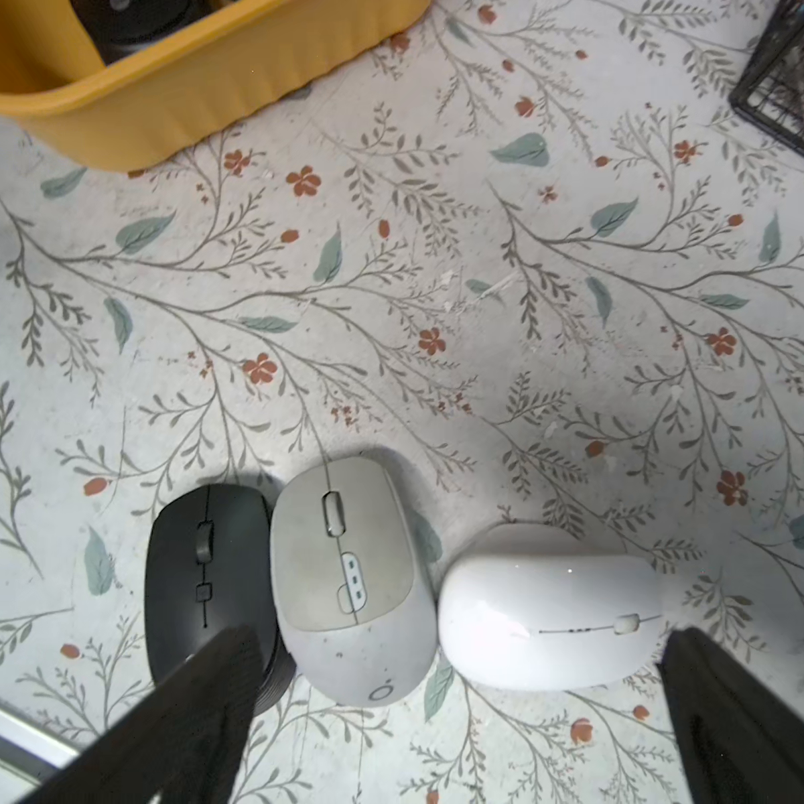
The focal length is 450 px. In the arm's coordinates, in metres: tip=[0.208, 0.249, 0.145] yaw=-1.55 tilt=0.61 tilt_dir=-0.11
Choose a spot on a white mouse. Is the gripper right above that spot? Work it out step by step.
White mouse: pixel (349, 581)
Going straight down, the gripper lands at: (447, 540)
Offset right in the picture ≈ -0.042 m
Offset up in the picture ≈ -0.011 m
Picture right, in the arm's axes = (cos(yaw), sin(yaw)) = (cos(-1.55), sin(-1.55)) = (0.021, -1.000)
Picture up, in the arm's axes = (-sin(yaw), cos(yaw)) = (1.000, 0.021)
Move = offset right × picture right + offset up × picture up = -0.042 × (0.021, -1.000) + (-0.011) × (1.000, 0.021) = (-0.012, 0.042) m
Target = tip + move = (0.208, 0.249) + (-0.012, 0.042) = (0.196, 0.291) m
Distance to move = √((-0.012)² + 0.042²) = 0.044 m
Lined up (within 0.02 m)? 0.044 ≥ 0.02, so no
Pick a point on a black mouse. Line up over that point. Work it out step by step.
Black mouse: pixel (211, 531)
Going straight down, the gripper lands at: (447, 540)
Offset right in the picture ≈ -0.107 m
Offset up in the picture ≈ 0.007 m
Picture right, in the arm's axes = (cos(yaw), sin(yaw)) = (cos(-1.55), sin(-1.55)) = (0.021, -1.000)
Picture up, in the arm's axes = (-sin(yaw), cos(yaw)) = (1.000, 0.021)
Move = offset right × picture right + offset up × picture up = -0.107 × (0.021, -1.000) + 0.007 × (1.000, 0.021) = (0.005, 0.107) m
Target = tip + move = (0.208, 0.249) + (0.005, 0.107) = (0.213, 0.356) m
Distance to move = √(0.005² + 0.107²) = 0.107 m
Lined up to begin with (within 0.02 m)? 0.107 ≥ 0.02, so no
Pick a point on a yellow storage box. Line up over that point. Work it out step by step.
Yellow storage box: pixel (10, 57)
Going straight down, the gripper lands at: (447, 540)
Offset right in the picture ≈ -0.223 m
Offset up in the picture ≈ 0.224 m
Picture right, in the arm's axes = (cos(yaw), sin(yaw)) = (cos(-1.55), sin(-1.55)) = (0.021, -1.000)
Picture up, in the arm's axes = (-sin(yaw), cos(yaw)) = (1.000, 0.021)
Move = offset right × picture right + offset up × picture up = -0.223 × (0.021, -1.000) + 0.224 × (1.000, 0.021) = (0.219, 0.228) m
Target = tip + move = (0.208, 0.249) + (0.219, 0.228) = (0.427, 0.477) m
Distance to move = √(0.219² + 0.228²) = 0.316 m
Lined up to begin with (within 0.02 m)? 0.316 ≥ 0.02, so no
